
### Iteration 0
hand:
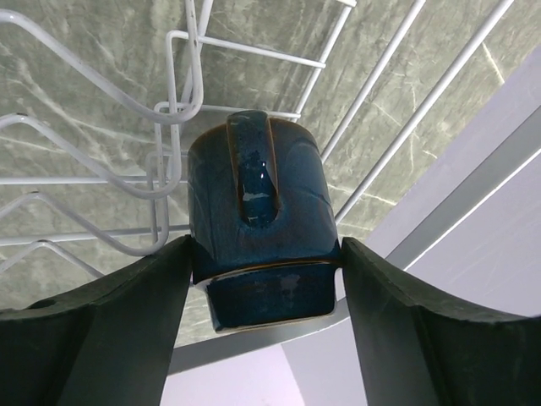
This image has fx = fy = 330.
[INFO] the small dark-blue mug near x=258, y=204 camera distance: 11.7 cm.
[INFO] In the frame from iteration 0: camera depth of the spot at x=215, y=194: 12.3 cm.

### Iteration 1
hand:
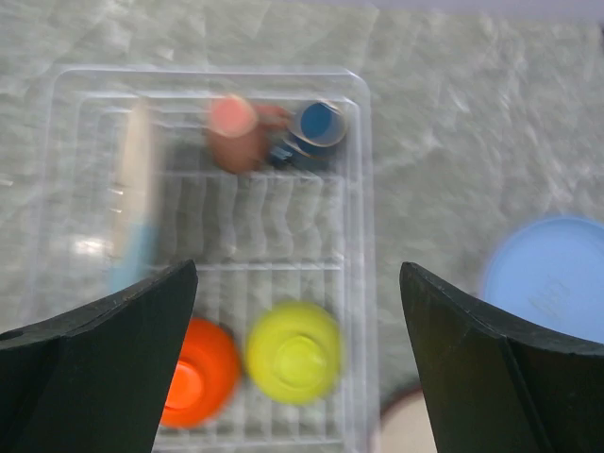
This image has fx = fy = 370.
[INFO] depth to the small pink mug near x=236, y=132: 35.5 cm.
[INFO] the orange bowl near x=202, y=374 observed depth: 35.7 cm.
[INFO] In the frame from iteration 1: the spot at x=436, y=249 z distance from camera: 46.3 cm.
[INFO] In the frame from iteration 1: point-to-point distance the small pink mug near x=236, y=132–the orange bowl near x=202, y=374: 23.5 cm.

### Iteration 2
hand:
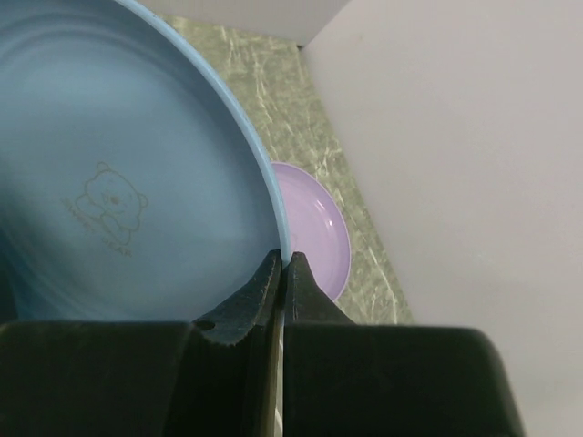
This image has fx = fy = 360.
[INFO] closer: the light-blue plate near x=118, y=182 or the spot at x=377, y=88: The light-blue plate near x=118, y=182.
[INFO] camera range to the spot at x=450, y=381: 3.0 cm.
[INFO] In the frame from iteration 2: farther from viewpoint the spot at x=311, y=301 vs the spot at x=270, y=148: The spot at x=270, y=148.
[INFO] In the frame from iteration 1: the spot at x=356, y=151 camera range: 47.7 cm.
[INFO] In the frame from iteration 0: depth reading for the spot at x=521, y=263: 26.7 cm.
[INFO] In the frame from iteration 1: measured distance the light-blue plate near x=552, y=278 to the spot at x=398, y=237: 19.3 cm.
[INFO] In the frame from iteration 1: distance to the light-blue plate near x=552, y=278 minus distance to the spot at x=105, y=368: 36.3 cm.
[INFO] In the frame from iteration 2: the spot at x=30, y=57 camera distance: 14.8 cm.
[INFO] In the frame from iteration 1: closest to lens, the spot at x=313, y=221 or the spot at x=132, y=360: The spot at x=132, y=360.
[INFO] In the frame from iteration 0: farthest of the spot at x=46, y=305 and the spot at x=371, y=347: The spot at x=371, y=347.
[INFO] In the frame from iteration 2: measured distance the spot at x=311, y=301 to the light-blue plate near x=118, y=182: 12.7 cm.
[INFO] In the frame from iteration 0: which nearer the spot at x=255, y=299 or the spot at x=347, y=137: The spot at x=255, y=299.
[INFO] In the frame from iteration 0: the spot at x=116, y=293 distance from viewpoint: 8.1 cm.
